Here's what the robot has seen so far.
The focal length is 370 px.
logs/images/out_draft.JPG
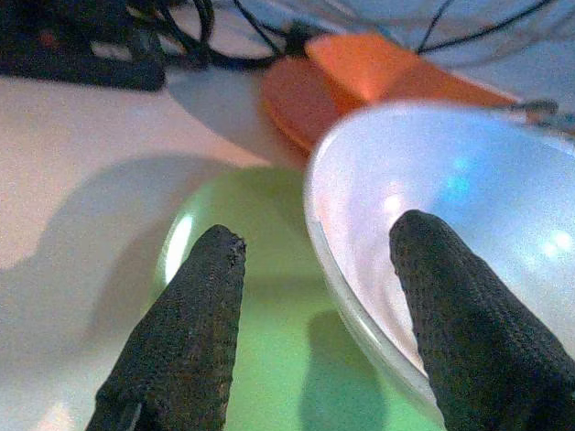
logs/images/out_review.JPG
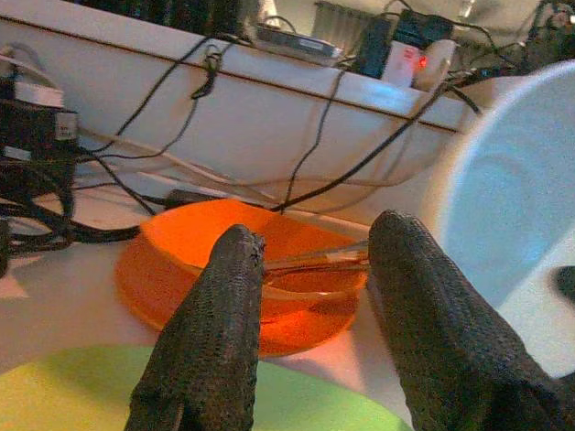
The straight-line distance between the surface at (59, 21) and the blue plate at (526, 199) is 52.6 cm.
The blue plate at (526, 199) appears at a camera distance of 18.6 cm.
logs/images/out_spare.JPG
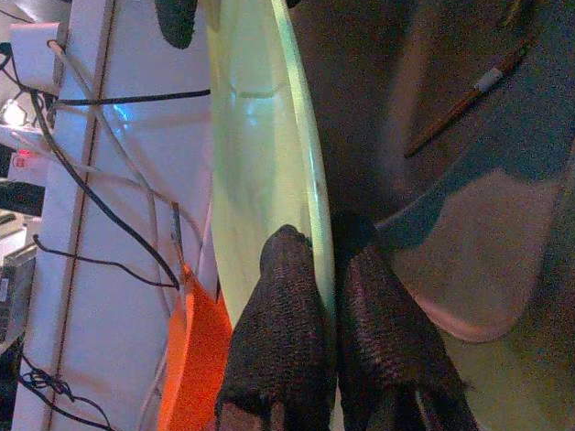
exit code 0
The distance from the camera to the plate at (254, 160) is 17.5 cm.
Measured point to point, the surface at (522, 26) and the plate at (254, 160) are 30.7 cm apart.
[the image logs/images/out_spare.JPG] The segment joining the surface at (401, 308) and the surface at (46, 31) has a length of 48.8 cm.
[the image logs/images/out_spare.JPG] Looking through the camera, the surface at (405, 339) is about 6.1 cm away.
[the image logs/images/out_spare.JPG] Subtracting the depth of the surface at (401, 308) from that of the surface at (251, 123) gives 10.9 cm.
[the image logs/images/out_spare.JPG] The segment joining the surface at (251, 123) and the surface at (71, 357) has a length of 47.6 cm.
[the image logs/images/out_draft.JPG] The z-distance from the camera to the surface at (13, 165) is 19.6 cm.
